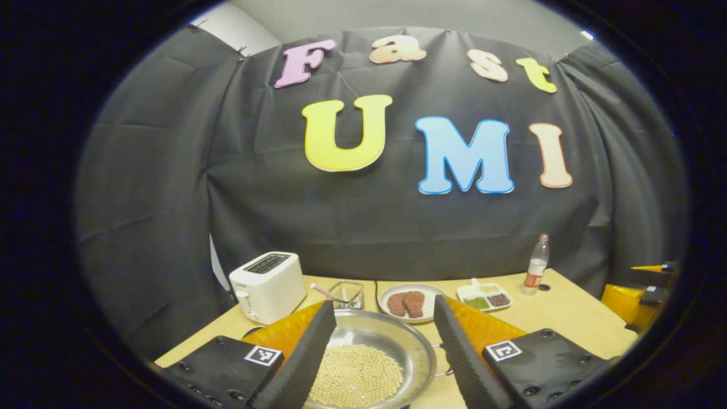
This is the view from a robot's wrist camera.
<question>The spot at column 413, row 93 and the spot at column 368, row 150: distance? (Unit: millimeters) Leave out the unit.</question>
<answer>336</answer>
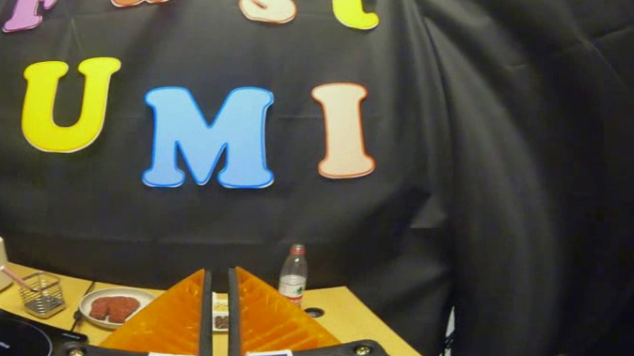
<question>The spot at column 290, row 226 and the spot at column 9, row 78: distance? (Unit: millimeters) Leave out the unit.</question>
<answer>1016</answer>
